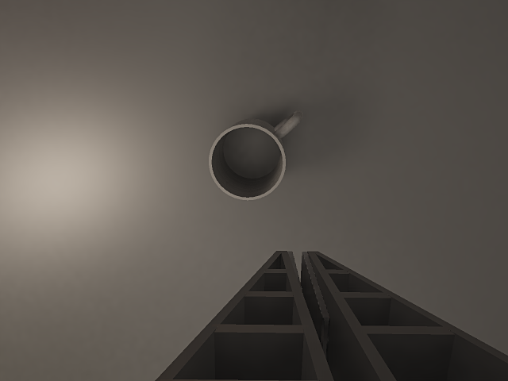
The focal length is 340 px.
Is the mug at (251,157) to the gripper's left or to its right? Left, that's it.
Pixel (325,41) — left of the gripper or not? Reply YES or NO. NO
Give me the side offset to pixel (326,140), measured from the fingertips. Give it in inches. About 3.1 in to the right.
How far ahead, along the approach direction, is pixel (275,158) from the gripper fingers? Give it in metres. 0.339 m ahead.
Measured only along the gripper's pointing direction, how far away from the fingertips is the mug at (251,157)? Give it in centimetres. Looks like 34.1 cm.
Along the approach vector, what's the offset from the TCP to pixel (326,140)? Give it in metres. About 0.340 m, forward only.
